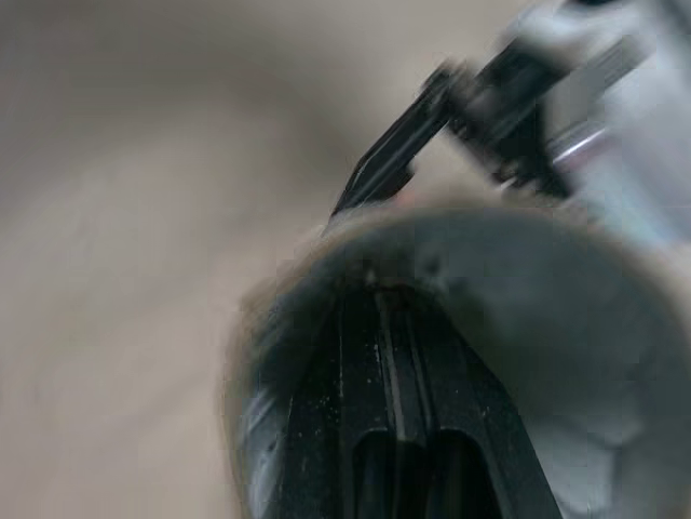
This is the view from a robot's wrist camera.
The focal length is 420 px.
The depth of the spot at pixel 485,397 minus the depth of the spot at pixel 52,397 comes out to -8.0 centimetres.
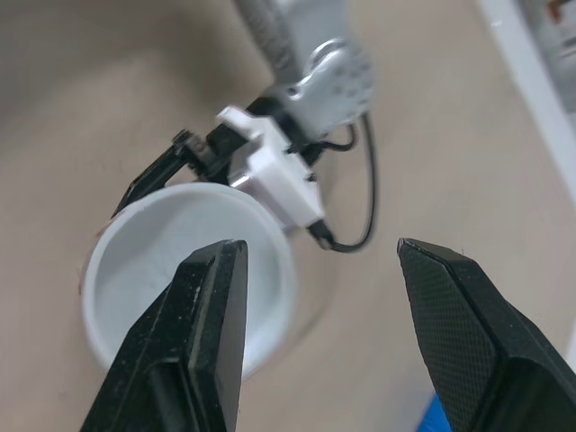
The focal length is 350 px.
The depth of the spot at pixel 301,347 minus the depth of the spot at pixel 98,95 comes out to 7.1 centimetres.
